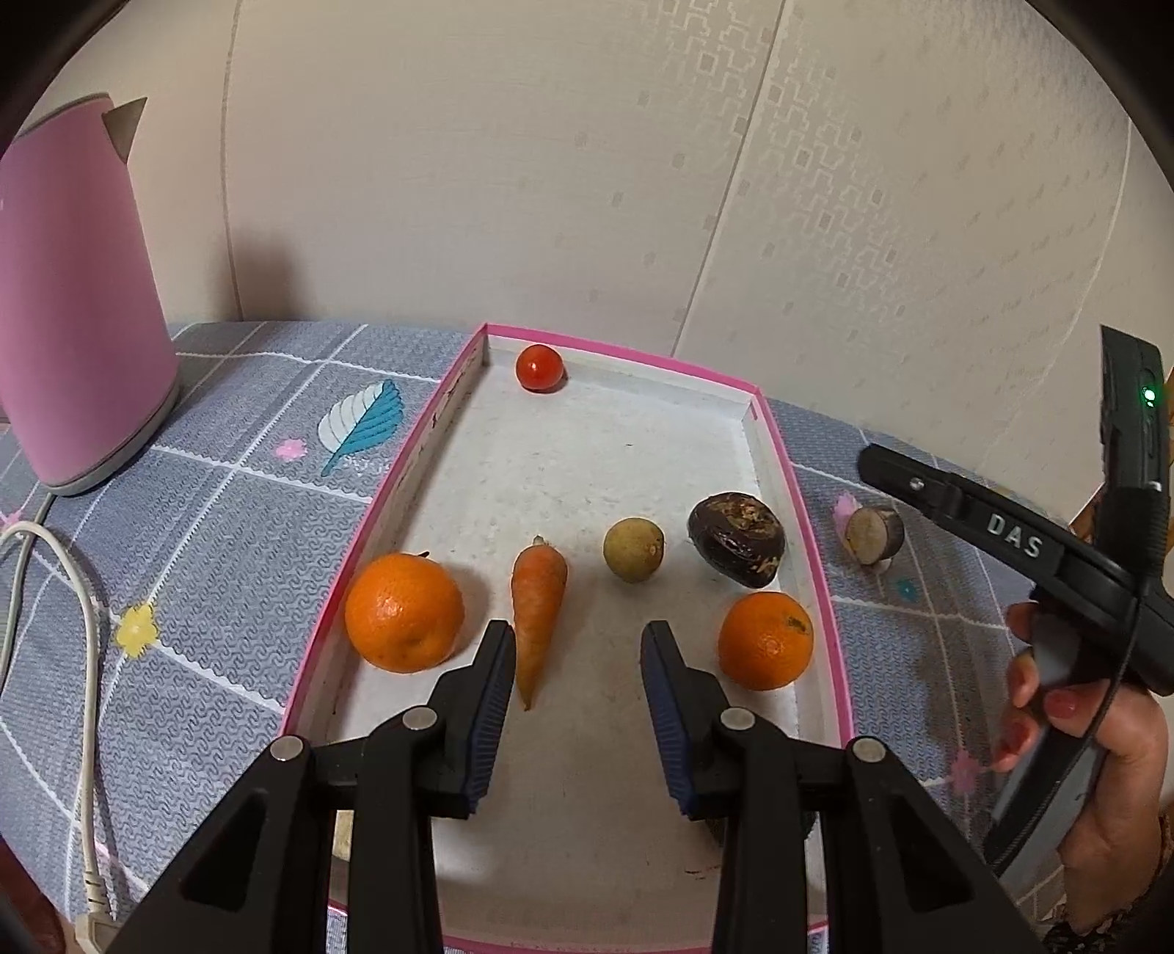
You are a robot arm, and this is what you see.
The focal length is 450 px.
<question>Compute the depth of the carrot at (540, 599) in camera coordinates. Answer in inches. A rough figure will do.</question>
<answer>6 in.</answer>
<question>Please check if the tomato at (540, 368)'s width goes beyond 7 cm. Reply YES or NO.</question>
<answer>NO.</answer>
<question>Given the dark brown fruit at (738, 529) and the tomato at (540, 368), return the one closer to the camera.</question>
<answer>The dark brown fruit.</answer>
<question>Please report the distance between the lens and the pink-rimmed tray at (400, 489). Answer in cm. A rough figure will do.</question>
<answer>18 cm.</answer>
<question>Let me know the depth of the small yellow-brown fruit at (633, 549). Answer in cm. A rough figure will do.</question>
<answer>18 cm.</answer>
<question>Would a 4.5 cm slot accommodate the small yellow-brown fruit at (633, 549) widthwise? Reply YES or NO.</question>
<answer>YES.</answer>
